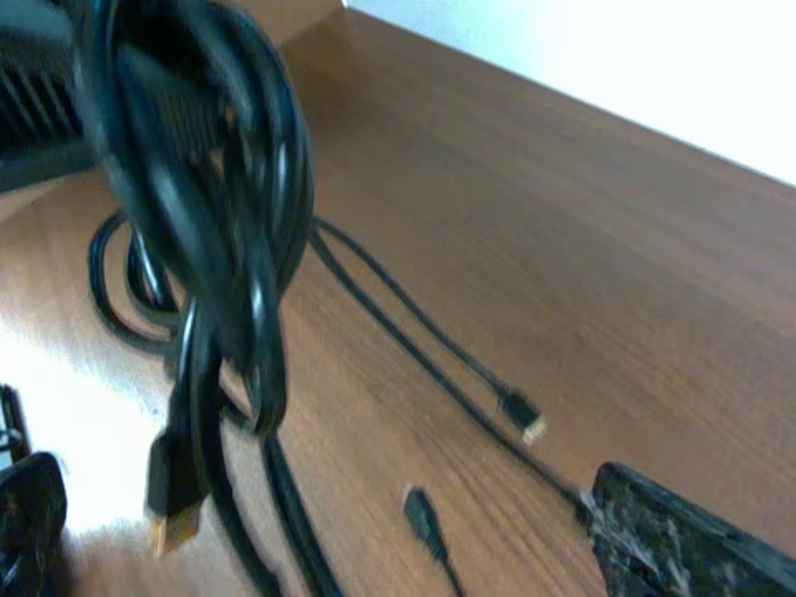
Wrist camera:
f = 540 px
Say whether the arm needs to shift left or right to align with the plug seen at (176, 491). left
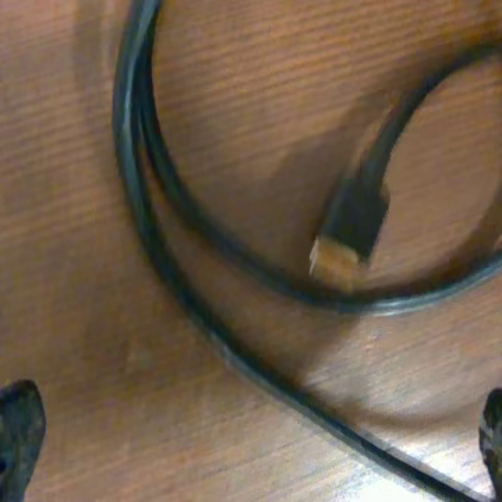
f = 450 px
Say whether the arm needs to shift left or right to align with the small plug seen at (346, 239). right
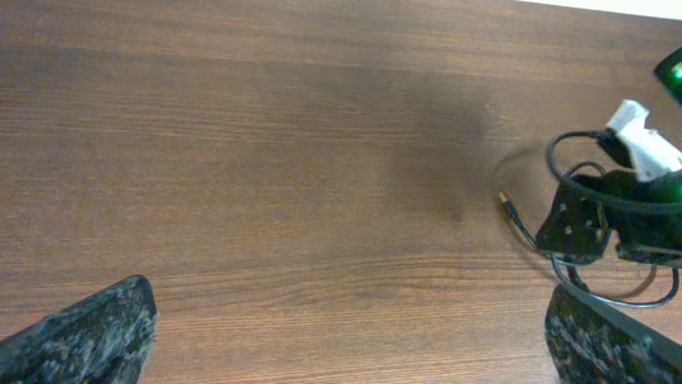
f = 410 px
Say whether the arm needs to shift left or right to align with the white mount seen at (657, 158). right
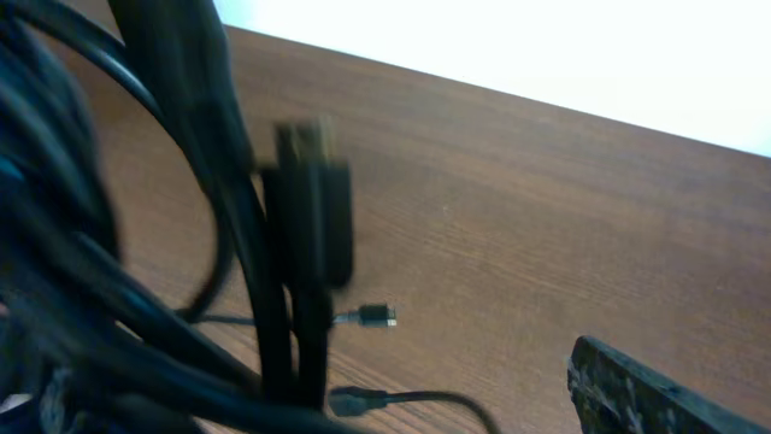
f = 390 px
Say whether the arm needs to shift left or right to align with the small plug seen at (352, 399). left
